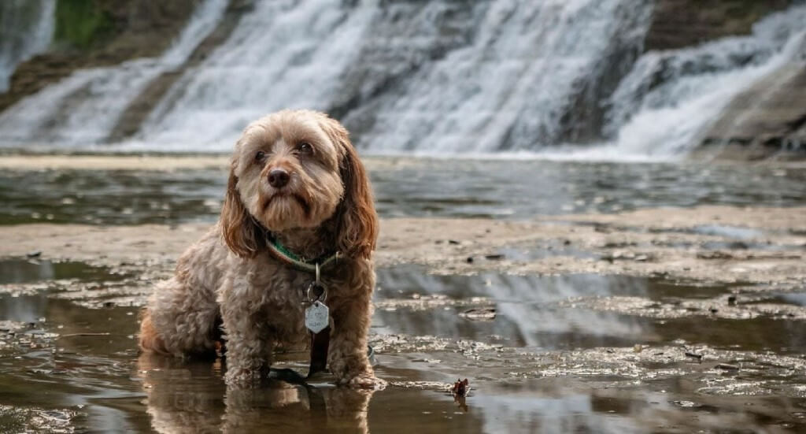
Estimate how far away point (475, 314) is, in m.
6.516
